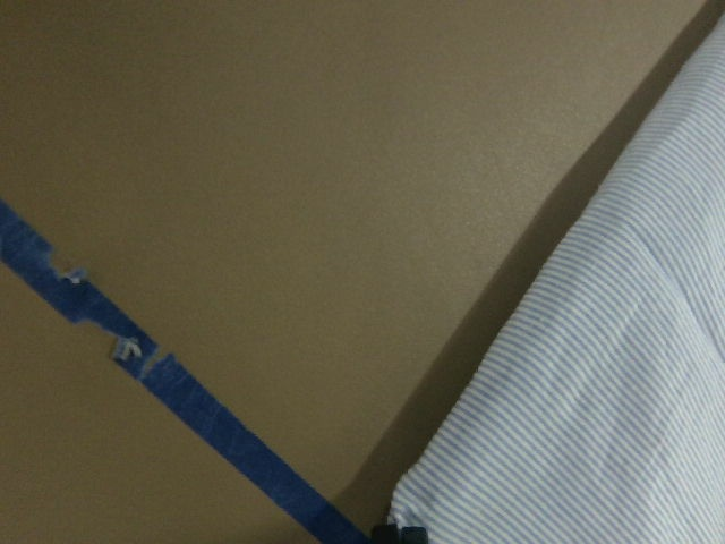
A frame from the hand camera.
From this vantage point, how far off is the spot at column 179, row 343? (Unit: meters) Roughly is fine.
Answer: around 0.14 m
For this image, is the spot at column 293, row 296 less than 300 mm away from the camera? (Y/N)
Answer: Y
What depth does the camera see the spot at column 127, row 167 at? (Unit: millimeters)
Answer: around 134 mm
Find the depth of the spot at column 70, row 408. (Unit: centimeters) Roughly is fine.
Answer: around 13 cm
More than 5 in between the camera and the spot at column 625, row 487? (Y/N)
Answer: Y
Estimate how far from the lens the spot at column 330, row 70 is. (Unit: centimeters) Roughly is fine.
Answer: around 15 cm
